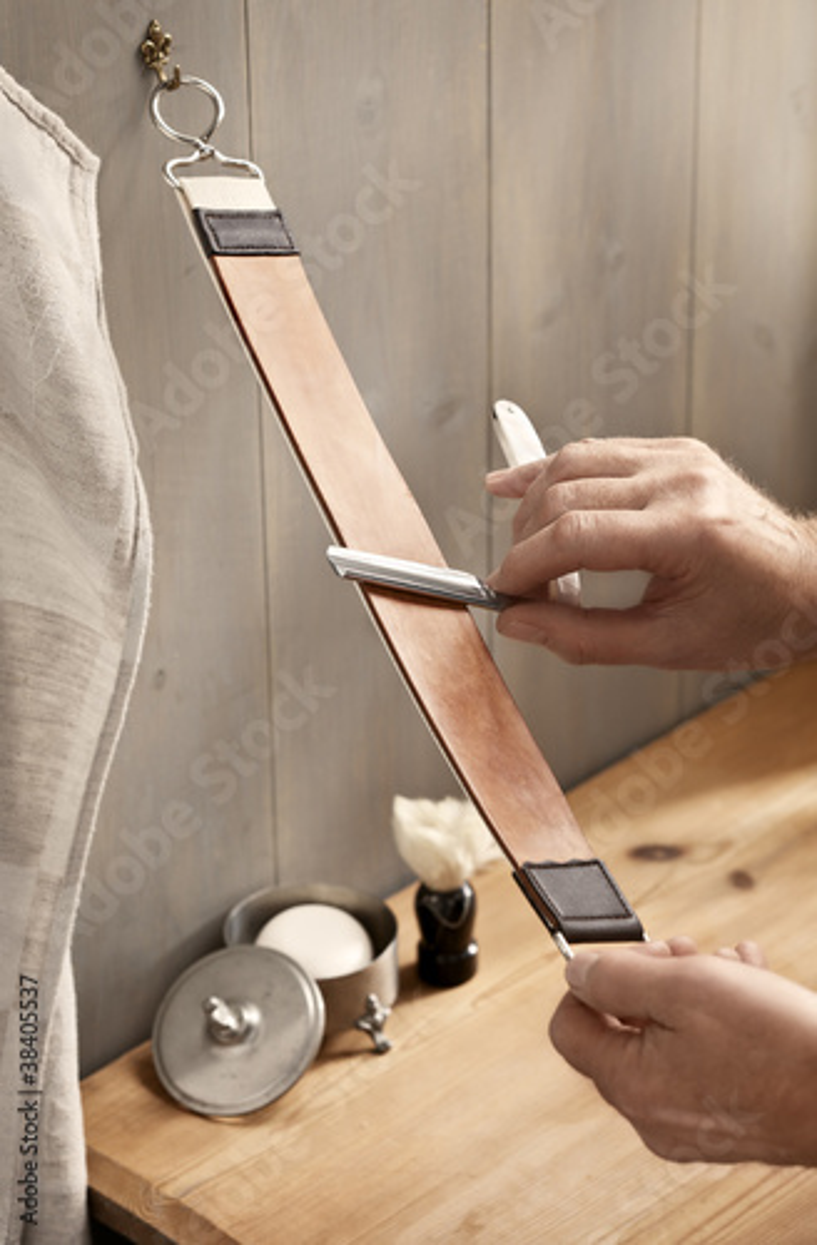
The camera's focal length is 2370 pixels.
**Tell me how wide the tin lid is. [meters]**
roughly 0.10 m

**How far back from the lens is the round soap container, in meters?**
The camera is 1.31 m from the round soap container.

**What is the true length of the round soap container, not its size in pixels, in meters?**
Around 0.10 m, longest side.

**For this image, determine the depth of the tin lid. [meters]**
Roughly 1.26 m from the viewpoint.

